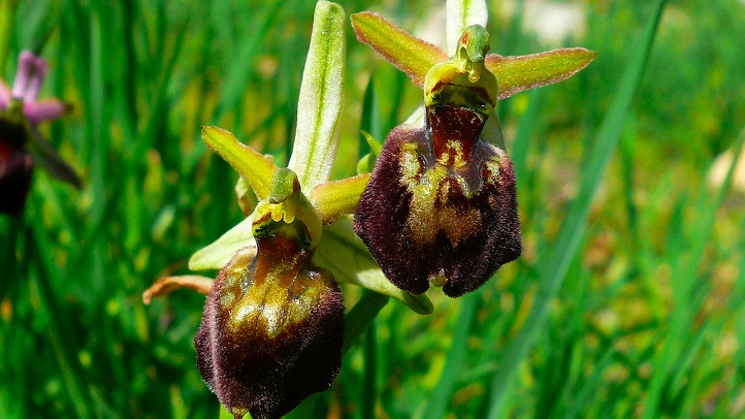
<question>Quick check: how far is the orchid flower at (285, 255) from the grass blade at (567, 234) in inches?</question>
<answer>2.0</answer>
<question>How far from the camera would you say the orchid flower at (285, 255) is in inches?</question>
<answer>4.3</answer>
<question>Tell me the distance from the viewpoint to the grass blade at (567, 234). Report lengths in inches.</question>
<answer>5.9</answer>
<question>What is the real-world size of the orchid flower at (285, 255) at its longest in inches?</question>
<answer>1.5</answer>
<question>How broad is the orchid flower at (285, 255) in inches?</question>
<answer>0.8</answer>
